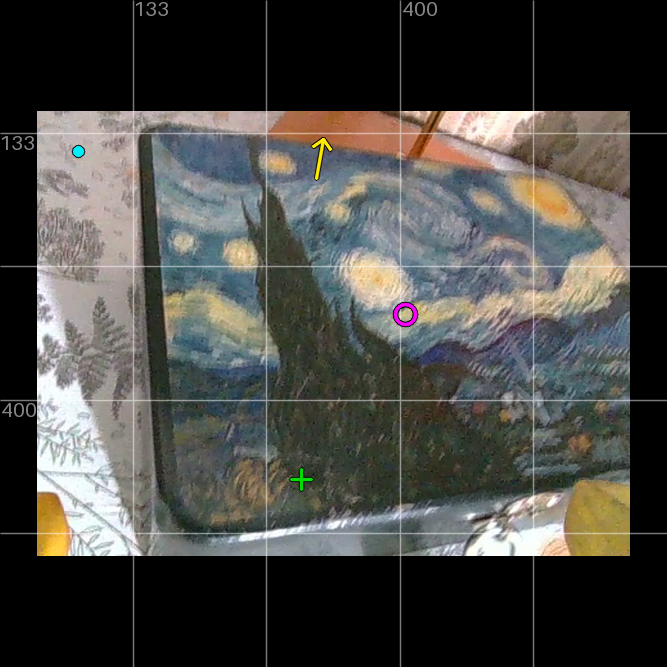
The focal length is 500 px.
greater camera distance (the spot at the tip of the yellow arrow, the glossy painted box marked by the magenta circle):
the spot at the tip of the yellow arrow
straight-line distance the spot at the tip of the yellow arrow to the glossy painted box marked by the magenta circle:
23 cm
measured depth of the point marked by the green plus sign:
14 cm
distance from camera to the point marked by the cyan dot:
31 cm
